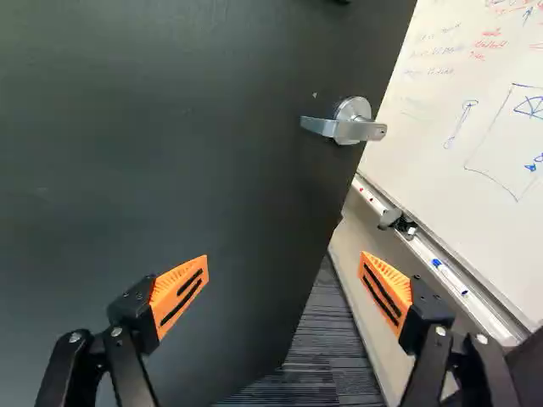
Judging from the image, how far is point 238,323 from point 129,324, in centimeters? 48.1 centimeters.
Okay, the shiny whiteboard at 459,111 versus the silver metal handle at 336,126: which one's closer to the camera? The silver metal handle.
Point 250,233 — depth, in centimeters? 37.3 centimeters.
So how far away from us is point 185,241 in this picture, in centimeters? 31.5 centimeters.
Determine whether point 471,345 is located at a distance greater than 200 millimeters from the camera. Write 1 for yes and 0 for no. 0
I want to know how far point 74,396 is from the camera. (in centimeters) 7.6 centimeters.
